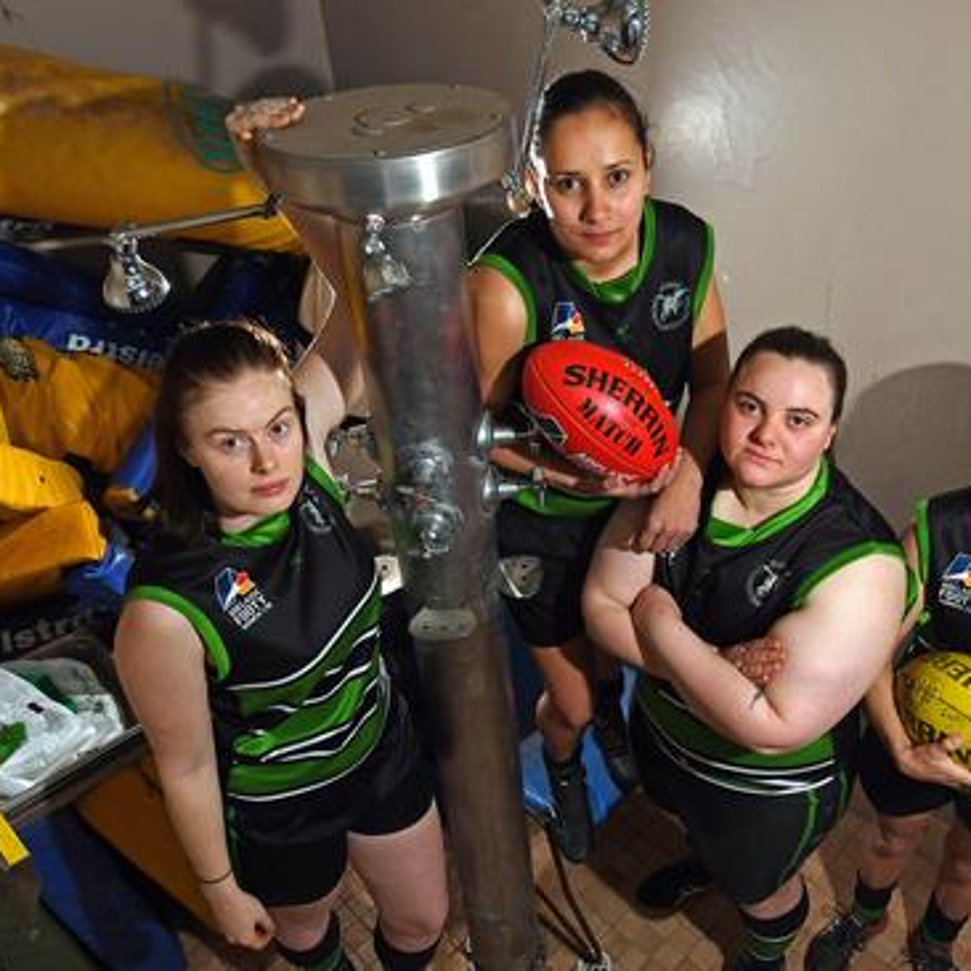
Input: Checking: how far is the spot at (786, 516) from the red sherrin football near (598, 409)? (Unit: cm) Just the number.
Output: 43
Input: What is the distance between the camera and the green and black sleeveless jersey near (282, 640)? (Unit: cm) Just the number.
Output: 174
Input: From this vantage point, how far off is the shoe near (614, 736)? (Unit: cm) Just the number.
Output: 257
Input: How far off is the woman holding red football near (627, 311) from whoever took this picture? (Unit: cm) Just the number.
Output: 199
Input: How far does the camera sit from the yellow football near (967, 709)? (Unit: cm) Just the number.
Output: 185
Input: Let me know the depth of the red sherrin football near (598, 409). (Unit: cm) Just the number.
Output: 154
